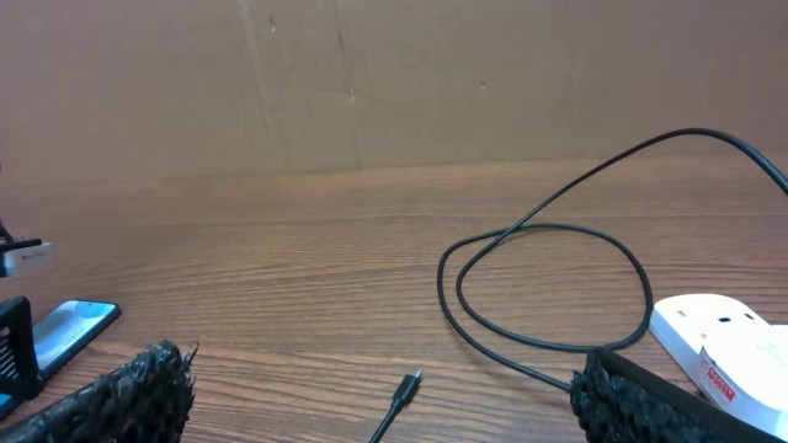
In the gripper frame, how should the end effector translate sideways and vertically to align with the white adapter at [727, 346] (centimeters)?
20.6cm to the right, then 10.0cm down
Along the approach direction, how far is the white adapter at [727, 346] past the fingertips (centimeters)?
11.8cm
